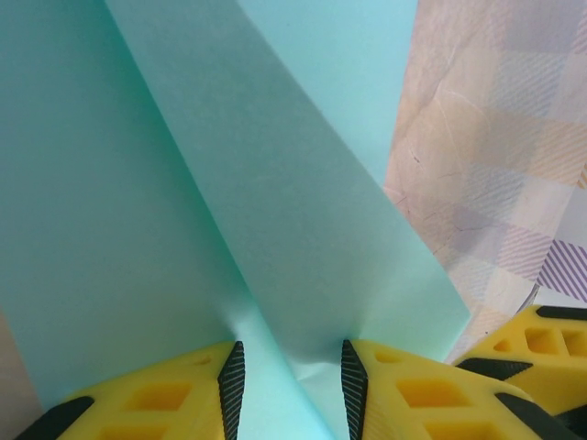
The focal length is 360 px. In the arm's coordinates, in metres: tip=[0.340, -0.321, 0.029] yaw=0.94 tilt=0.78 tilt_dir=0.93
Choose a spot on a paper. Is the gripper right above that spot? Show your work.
Paper: pixel (183, 183)
Spot straight below the gripper: (281, 349)
Gap right in the picture ≈ -0.018 m
Gap up in the picture ≈ 0.050 m
Picture right, in the arm's axes = (cos(yaw), sin(yaw)) = (cos(0.94), sin(0.94)) = (0.590, 0.808)
Picture up, in the arm's axes = (-sin(yaw), cos(yaw)) = (-0.808, 0.590)
Move = gap right · picture right + gap up · picture up = -0.018 · (0.590, 0.808) + 0.050 · (-0.808, 0.590) = (-0.051, 0.015) m
Target = tip + move = (0.340, -0.321) + (-0.051, 0.015) = (0.289, -0.306) m
Distance to move = √((-0.051)² + 0.015²) = 0.053 m
Lined up (within 0.02 m)? 0.053 ≥ 0.02, so no
